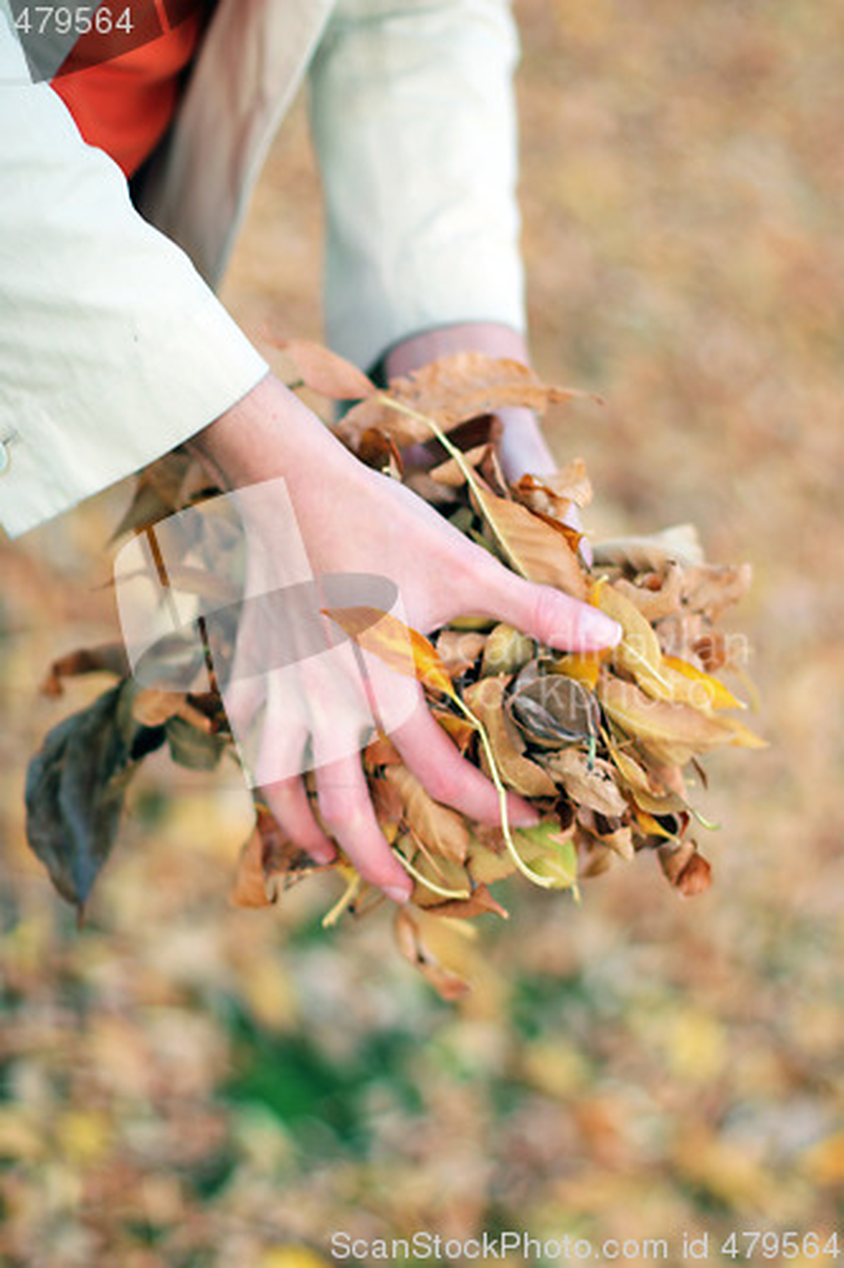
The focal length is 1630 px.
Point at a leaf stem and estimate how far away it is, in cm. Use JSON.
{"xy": [503, 800], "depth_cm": 51.5}
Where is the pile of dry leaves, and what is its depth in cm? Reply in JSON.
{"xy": [465, 670], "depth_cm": 52.6}
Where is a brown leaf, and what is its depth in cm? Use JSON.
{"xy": [452, 396], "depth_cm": 57.1}
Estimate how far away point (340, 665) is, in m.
0.512
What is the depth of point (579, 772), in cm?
51.4
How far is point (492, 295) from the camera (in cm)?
64.0
